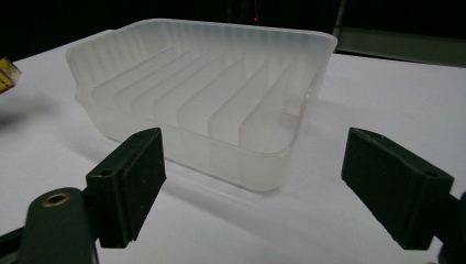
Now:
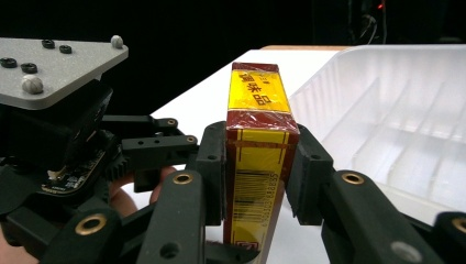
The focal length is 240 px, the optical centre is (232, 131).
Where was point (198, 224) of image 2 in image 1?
on the gripper
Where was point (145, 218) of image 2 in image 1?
on the gripper
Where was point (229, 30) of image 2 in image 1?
[103, 14]
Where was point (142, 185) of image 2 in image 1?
out of view
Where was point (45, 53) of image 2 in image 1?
out of view
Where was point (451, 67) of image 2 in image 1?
[209, 38]
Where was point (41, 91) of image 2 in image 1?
out of view
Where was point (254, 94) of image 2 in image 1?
out of view
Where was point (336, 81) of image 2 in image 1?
[139, 47]
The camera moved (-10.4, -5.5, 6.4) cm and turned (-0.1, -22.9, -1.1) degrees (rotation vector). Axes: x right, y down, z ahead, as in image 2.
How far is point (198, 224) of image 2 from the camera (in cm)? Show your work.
Match in image 1: it moves with the camera, so can't triangulate
Estimated depth ~ 5.4 cm
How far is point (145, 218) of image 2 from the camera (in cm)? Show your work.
Match in image 1: it moves with the camera, so can't triangulate
Estimated depth ~ 7.1 cm
